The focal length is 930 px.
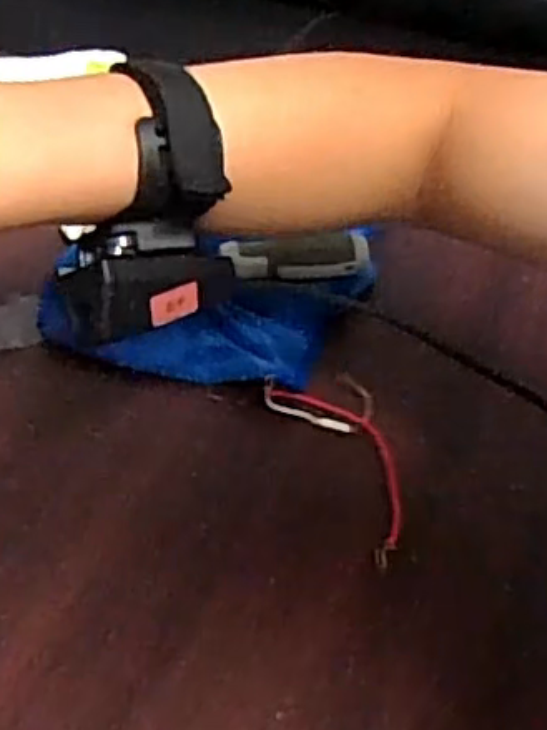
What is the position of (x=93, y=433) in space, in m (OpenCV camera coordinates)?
(-0.095, 0.035, 0.478)

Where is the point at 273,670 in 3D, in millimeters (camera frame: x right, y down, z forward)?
(-2, 126, 397)

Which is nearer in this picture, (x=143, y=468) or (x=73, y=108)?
(x=73, y=108)

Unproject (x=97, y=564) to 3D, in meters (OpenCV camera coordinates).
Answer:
(-0.082, 0.090, 0.423)

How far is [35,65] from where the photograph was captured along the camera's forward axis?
2.428ft

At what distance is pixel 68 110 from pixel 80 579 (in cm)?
21.5

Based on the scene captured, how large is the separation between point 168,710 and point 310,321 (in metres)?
0.231

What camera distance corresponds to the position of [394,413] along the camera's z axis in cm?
50.9

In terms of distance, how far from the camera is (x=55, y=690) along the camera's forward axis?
37.5cm

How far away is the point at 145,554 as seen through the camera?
433mm

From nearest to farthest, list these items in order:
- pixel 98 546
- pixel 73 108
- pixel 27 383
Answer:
pixel 73 108 → pixel 98 546 → pixel 27 383

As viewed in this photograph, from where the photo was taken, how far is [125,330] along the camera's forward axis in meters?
0.508

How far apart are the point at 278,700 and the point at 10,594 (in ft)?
0.402

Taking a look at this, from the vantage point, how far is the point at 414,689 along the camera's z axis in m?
0.397

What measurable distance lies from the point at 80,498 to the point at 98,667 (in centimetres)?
9.0

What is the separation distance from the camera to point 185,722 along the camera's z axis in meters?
0.374

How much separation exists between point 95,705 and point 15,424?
0.156 meters

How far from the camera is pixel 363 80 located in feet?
1.218

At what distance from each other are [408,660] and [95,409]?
19.7 centimetres

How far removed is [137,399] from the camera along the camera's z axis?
498mm

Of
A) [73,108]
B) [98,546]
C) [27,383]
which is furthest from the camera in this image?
[27,383]

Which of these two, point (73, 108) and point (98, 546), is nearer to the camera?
point (73, 108)

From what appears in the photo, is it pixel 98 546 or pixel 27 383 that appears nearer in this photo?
pixel 98 546
